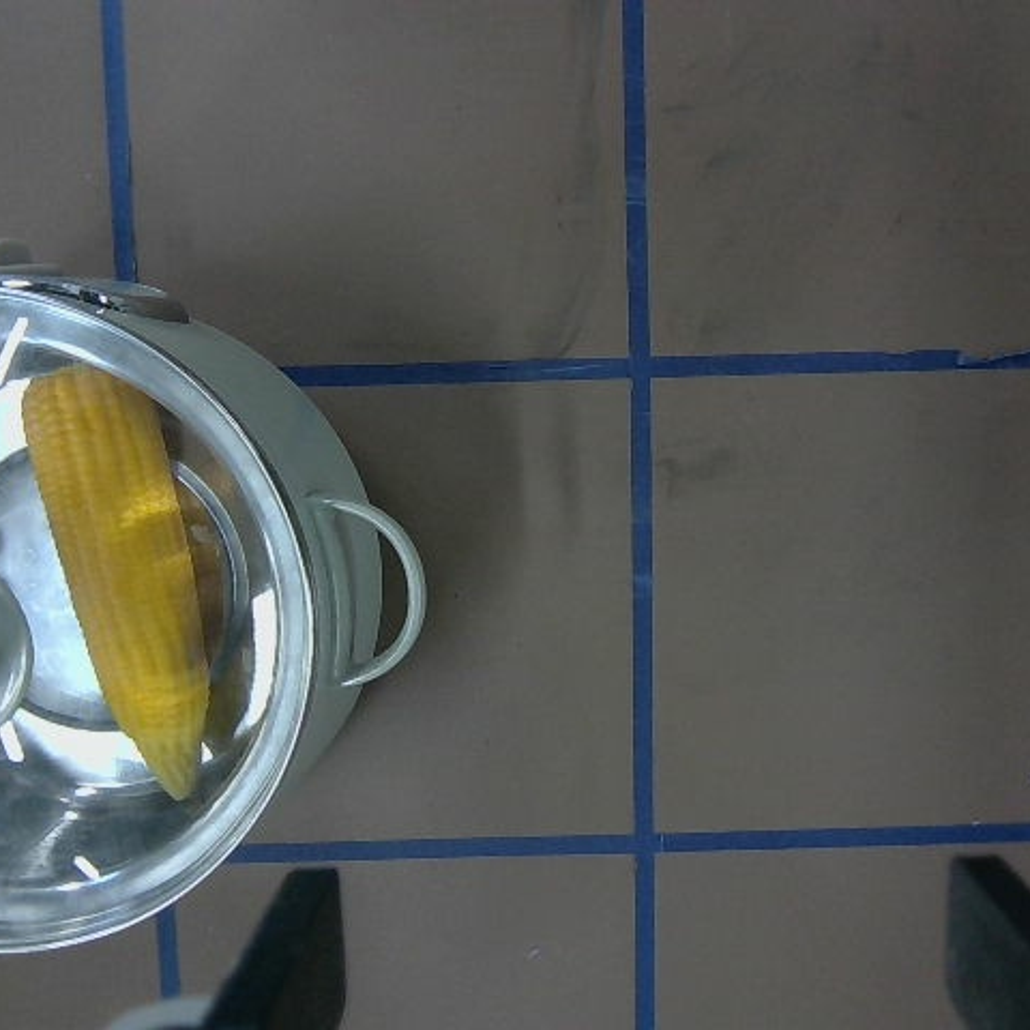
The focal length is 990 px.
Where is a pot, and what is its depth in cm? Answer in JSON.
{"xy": [26, 831], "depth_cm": 39.8}
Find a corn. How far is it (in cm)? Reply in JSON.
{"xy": [93, 430], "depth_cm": 38.0}
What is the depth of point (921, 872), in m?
0.501
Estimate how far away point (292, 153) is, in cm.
46.2
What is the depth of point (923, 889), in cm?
50.2
